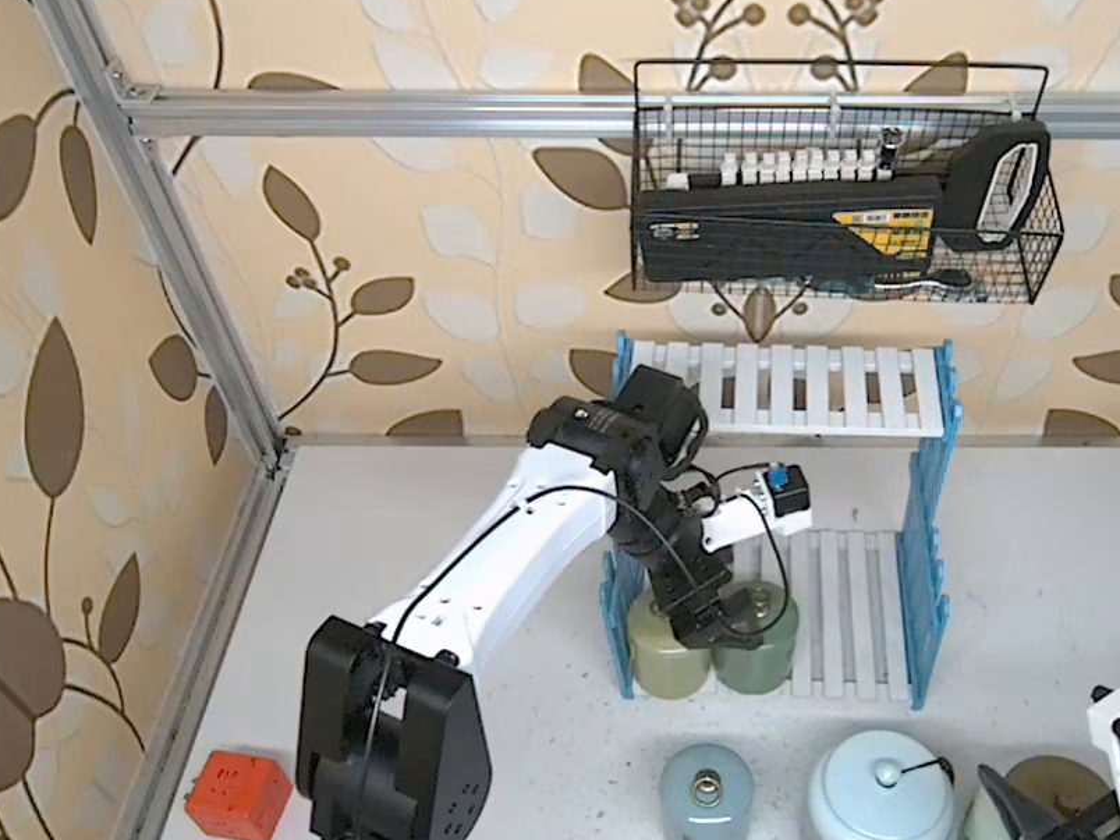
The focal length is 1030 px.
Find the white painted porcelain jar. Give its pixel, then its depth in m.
(878, 804), 0.822 m
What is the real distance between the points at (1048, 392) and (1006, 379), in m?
0.055
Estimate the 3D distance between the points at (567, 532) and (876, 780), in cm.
35.2
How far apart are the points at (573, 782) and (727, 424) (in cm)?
36.7
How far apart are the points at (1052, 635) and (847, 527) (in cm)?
24.2
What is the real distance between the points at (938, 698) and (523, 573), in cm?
55.3
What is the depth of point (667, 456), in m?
0.769
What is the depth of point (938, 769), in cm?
84.1
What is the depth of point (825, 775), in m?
0.842
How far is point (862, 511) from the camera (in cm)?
116.1
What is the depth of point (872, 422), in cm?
86.6
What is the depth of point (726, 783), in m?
0.853
